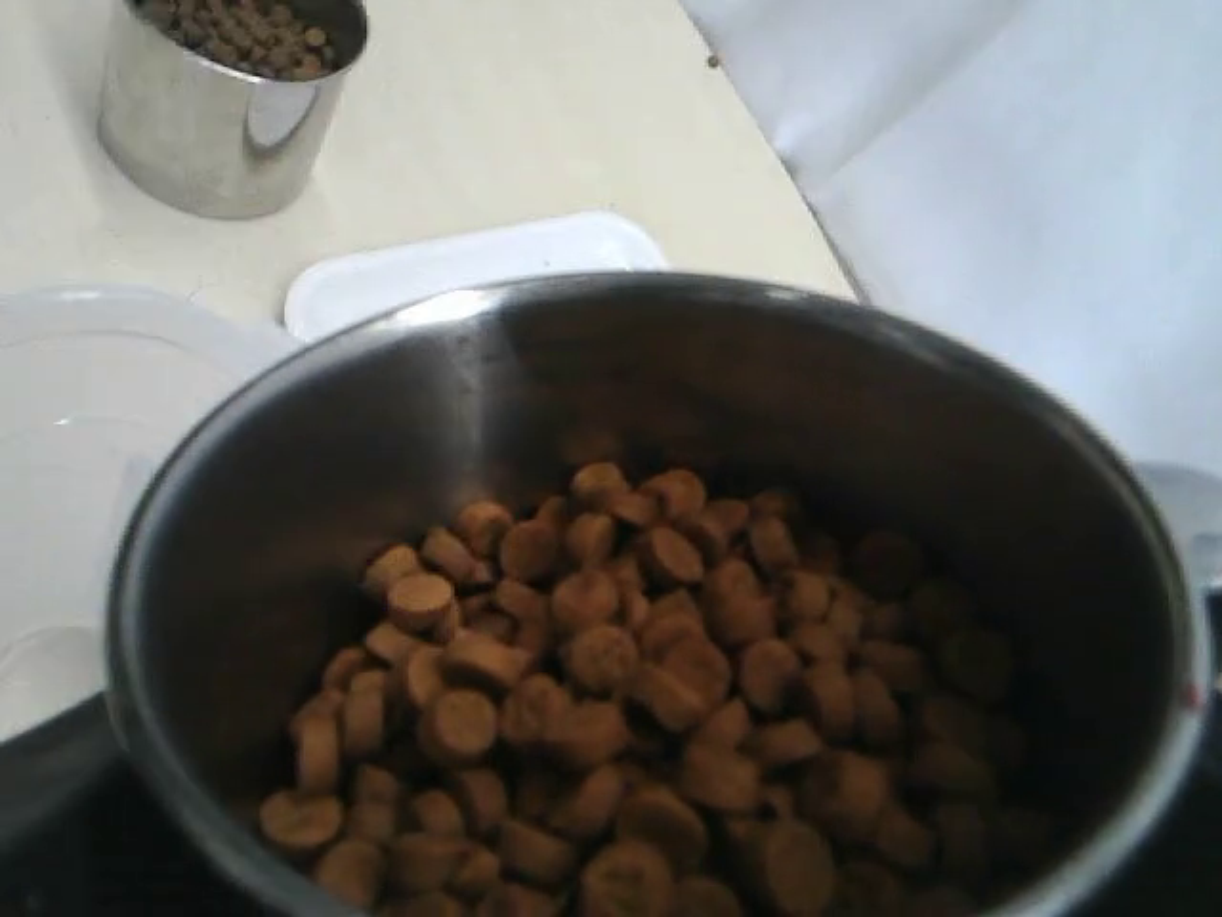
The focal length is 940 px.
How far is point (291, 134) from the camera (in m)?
0.347
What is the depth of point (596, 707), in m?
0.082
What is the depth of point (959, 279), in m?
0.533
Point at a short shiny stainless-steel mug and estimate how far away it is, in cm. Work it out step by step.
Position in the image: (222, 142)
Opposite edges: (102, 108), (333, 108)
Size in the image = 333 - 102 = 231 px
Physical size: about 8.4 cm
Depth = focal length * physical size / size in the image = 940 * 8.4 / 231 = 34.2 cm
